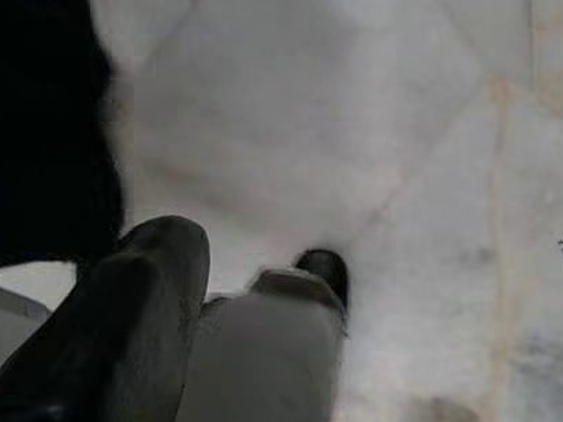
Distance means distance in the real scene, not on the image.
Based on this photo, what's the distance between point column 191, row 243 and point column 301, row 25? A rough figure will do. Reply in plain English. Point column 301, row 25 lies at a distance from point column 191, row 243 of about 55 centimeters.
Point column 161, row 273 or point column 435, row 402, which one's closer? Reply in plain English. Between point column 435, row 402 and point column 161, row 273, the one more in the foreground is point column 161, row 273.
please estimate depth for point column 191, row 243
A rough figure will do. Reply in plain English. The distance from the camera to point column 191, row 243 is 10 centimeters.
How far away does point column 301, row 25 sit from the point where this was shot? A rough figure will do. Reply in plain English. Point column 301, row 25 sits 61 centimeters from the camera.
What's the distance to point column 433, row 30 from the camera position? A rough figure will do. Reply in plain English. In this image, the depth of point column 433, row 30 is roughly 59 centimeters.
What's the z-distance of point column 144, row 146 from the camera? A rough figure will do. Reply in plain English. Point column 144, row 146 lies at roughly 64 centimeters from the camera.
